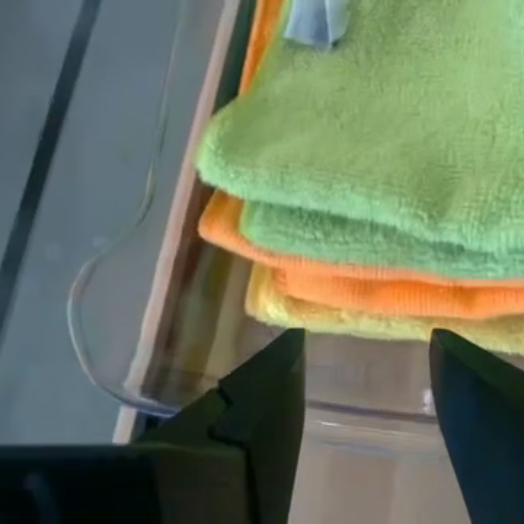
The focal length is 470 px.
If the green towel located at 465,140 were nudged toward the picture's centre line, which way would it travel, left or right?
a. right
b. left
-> b.
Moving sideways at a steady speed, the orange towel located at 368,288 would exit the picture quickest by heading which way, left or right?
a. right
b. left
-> a.
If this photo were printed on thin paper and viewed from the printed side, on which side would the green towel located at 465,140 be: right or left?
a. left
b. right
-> b.
